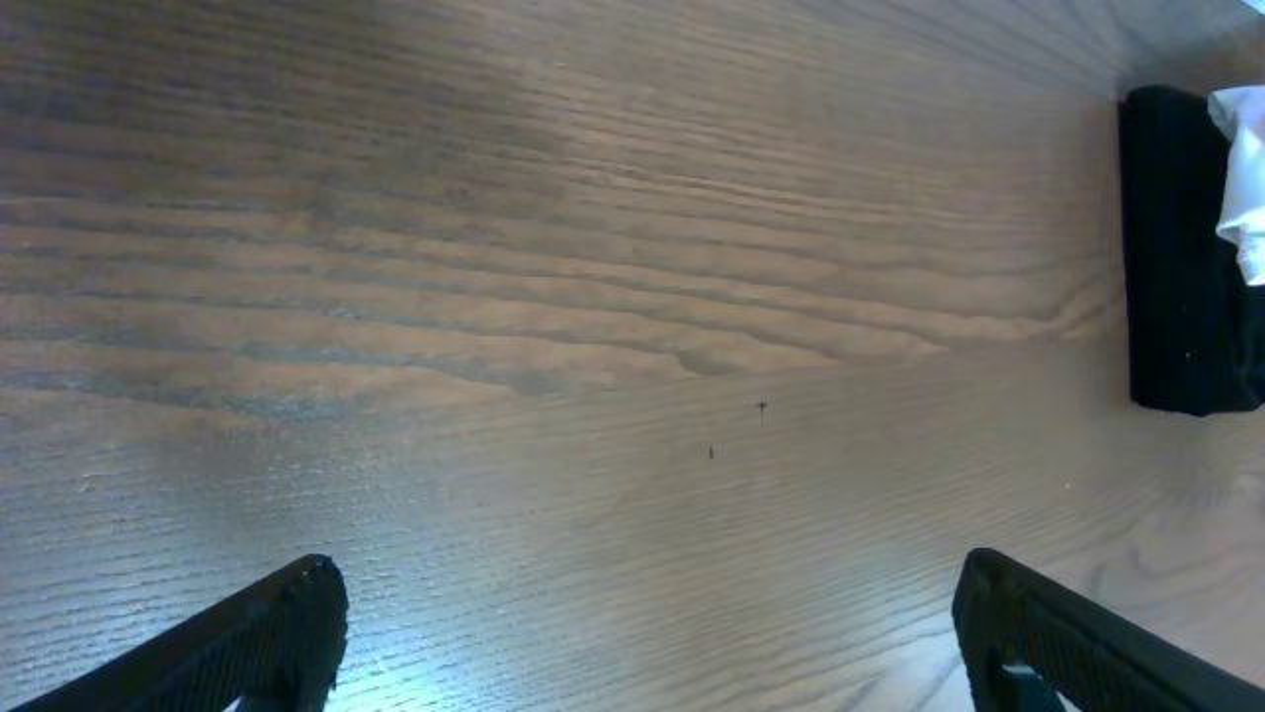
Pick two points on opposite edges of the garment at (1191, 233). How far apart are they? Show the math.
Actual size ≈ 26.2 cm
Edge pixels: (1184, 93), (1201, 413)
Size in pixels = √((1201 − 1184)² + (413 − 93)²) = 320 px
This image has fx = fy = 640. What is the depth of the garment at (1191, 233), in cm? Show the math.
Depth = focal length × actual size ÷ size in pixels = 640 × 26.2 ÷ 320 = 52.4 cm
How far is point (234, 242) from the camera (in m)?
0.207
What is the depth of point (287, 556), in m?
0.212
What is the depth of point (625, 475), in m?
0.281
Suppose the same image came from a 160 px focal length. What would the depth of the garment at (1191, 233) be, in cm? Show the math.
Depth = focal length × actual size ÷ size in pixels = 160 × 26.2 ÷ 320 = 13.1 cm
